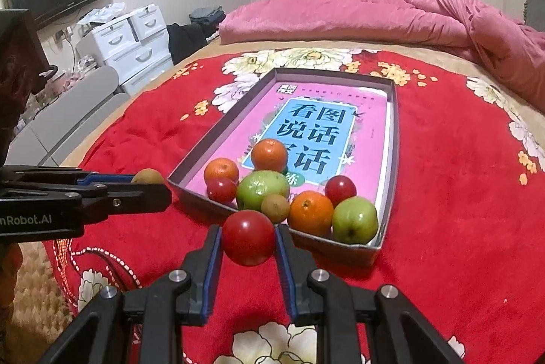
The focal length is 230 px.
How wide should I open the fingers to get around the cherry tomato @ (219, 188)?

2.9 centimeters wide.

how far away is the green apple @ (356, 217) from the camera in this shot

That's 15.7 centimeters.

